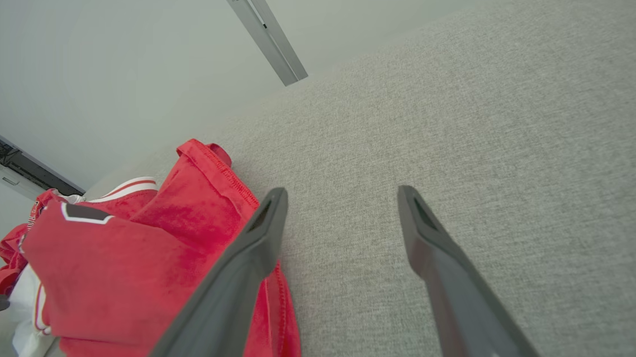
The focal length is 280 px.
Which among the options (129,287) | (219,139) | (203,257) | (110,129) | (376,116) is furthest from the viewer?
(110,129)

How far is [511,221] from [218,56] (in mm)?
767

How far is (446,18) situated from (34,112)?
3.998ft

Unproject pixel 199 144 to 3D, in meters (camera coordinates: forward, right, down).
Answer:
(0.245, -0.103, -0.030)

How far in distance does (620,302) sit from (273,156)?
0.821ft

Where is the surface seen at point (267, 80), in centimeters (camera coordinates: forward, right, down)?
(76.1, -13.7, -27.1)

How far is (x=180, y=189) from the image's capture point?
228 mm

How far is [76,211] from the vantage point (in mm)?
189

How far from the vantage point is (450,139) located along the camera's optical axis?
182 millimetres

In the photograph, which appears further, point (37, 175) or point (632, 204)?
point (37, 175)

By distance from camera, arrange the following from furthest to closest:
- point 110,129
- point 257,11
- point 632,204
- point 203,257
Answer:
point 110,129, point 257,11, point 203,257, point 632,204

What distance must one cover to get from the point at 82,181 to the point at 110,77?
22.65 inches

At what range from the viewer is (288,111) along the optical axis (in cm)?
33.1

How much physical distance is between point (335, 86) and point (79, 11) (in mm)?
757

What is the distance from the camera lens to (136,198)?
0.935ft

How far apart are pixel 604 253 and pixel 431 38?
0.27m

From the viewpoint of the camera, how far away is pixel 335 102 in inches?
11.40

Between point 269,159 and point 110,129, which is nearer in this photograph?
point 269,159

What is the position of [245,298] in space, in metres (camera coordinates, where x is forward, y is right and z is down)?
(0.073, -0.019, 0.031)

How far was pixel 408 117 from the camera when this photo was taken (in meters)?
0.22

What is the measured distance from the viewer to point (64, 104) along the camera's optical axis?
86.1 centimetres

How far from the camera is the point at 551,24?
0.687ft
